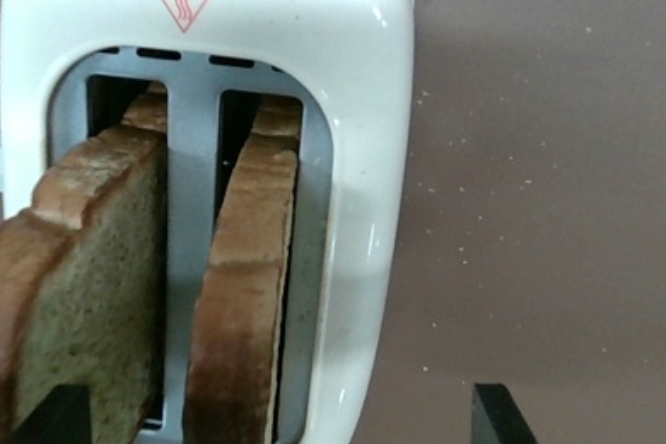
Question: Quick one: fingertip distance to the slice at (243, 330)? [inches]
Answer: Around 1.2 in to the slice at (243, 330).

